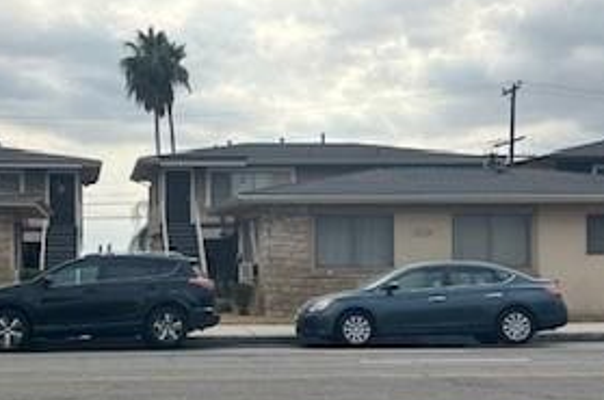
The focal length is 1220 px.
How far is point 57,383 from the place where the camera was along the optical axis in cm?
1308

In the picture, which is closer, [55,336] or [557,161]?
[55,336]

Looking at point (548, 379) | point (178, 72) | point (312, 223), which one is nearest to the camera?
point (548, 379)

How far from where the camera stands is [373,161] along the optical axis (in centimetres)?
4303

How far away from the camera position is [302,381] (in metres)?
13.4

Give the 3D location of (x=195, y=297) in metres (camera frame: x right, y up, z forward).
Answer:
(-1.74, -1.60, 19.88)

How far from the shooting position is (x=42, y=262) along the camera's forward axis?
1464 inches

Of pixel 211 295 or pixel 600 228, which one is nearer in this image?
pixel 211 295

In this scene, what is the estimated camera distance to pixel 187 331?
1976 cm

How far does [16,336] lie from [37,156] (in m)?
21.7

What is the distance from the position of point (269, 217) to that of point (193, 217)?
1454cm

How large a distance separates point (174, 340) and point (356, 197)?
27.4ft

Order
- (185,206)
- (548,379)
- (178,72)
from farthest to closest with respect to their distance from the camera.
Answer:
(178,72) > (185,206) > (548,379)

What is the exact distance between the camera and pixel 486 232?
28.1 m

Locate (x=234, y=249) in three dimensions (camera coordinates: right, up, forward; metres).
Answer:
(-2.27, -1.68, 40.94)

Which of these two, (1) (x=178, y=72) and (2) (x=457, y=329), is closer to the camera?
(2) (x=457, y=329)

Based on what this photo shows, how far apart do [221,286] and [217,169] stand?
6.35 metres

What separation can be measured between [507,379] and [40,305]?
8.54 meters

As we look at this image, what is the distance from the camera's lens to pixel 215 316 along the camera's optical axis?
1996cm

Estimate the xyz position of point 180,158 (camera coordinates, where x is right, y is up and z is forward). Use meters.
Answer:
(-4.14, 1.40, 41.40)

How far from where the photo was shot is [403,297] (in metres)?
19.9

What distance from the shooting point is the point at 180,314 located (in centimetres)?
1972

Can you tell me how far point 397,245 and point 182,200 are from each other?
16.6 metres
